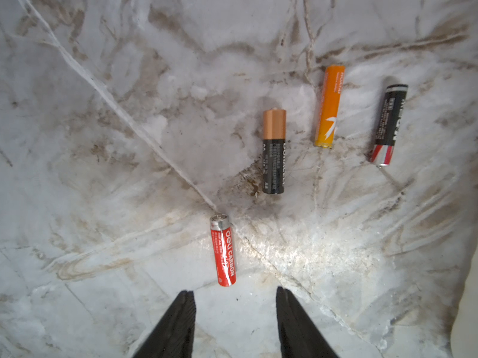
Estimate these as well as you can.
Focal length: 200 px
Question: Width across the copper-topped Duracell located at (x=274, y=116), please. Give it in cm.
Answer: Looks like 1.4 centimetres.

Question: Nearer to camera: the orange battery located at (x=334, y=71), or the red battery located at (x=220, y=229)?
Answer: The orange battery is nearer.

